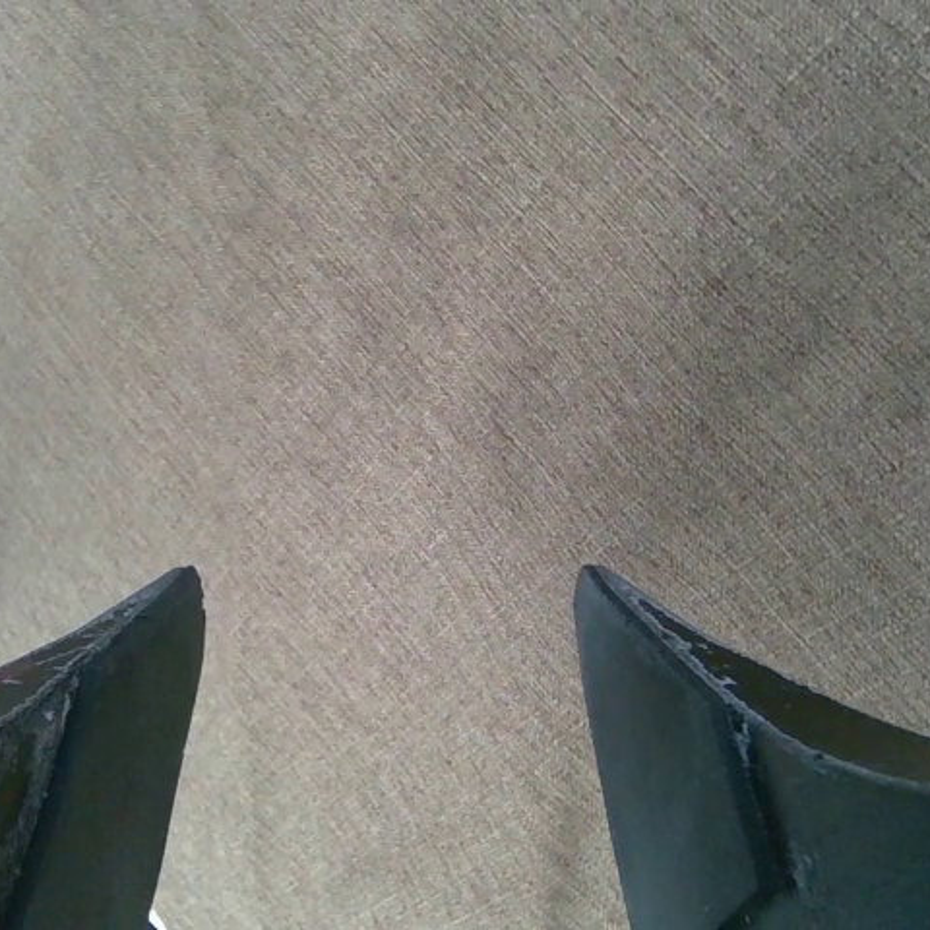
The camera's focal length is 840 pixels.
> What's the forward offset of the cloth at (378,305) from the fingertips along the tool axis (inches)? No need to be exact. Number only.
3
